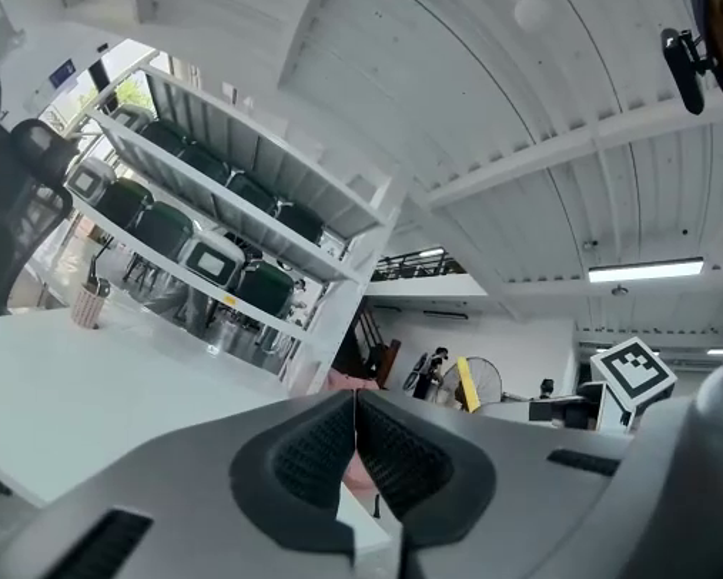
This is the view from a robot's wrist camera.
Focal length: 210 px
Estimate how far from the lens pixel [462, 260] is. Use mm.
2929
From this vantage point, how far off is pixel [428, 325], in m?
5.72
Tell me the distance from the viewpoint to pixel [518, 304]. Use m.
3.75
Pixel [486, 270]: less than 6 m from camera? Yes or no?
yes
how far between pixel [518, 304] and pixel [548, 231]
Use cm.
216
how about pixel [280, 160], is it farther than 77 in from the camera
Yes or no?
no
